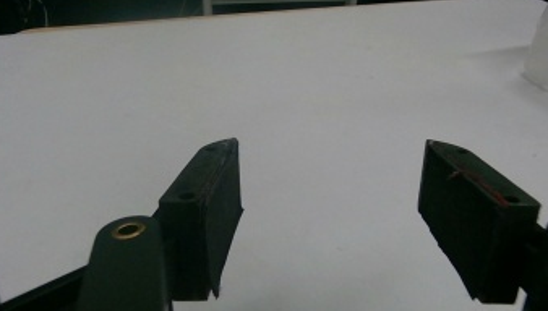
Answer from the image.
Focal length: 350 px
For the point at 261,21 and the point at 258,104, whose distance to the camera is larger?
The point at 261,21.
Using depth, how far is the point at 182,110 from the point at 154,96? Roughly is fine. Write numbers in words.
Three centimetres.
Tell me the distance from the camera to the point at 363,55. Roughly is fine. Write numbers in words.
Thirty-seven centimetres.
The point at 261,21 and the point at 258,104: distance? Roughly is fine. Write numbers in words.
Eighteen centimetres.
Tell me the distance from the viewpoint to the point at 482,26. Roughly is fine. Write numbers in words.
Forty-six centimetres.
